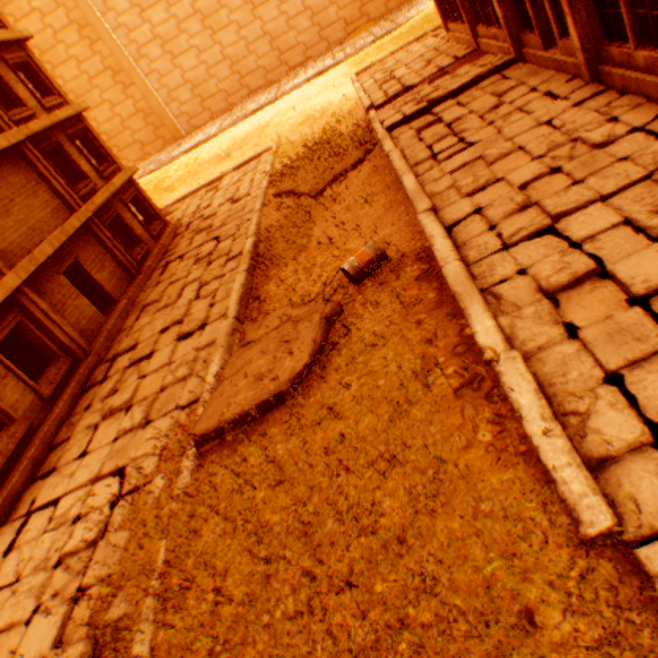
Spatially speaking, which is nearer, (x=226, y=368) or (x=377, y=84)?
(x=226, y=368)

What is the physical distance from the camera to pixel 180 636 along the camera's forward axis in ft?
21.4

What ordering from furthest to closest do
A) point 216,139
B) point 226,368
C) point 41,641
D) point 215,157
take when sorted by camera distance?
point 216,139
point 215,157
point 226,368
point 41,641

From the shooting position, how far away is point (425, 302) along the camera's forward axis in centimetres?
812

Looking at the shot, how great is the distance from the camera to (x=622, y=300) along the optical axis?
241 inches

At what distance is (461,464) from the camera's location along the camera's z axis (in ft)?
17.9

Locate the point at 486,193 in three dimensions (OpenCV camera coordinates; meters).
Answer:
(3.30, -2.85, 9.97)

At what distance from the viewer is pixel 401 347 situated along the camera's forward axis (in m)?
7.55

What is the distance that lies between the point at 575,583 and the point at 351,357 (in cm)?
454

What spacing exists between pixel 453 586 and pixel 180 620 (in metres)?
3.59

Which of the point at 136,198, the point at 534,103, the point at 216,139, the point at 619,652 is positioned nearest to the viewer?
the point at 619,652

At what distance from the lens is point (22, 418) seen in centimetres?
1312

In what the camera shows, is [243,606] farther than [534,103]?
No

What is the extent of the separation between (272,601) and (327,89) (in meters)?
29.1

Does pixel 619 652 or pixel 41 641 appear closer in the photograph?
pixel 619 652

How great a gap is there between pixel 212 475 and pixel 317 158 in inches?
571

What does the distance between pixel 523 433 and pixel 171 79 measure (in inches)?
1810

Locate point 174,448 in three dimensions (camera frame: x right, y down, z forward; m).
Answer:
(-2.83, 2.14, 10.11)

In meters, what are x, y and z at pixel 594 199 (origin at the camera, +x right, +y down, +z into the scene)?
(4.40, -2.16, 7.81)

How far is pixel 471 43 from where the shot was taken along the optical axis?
20.0 metres

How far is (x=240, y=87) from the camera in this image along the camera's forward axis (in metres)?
42.6

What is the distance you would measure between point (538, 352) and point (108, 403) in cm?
1078

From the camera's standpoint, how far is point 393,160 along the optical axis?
13783 millimetres
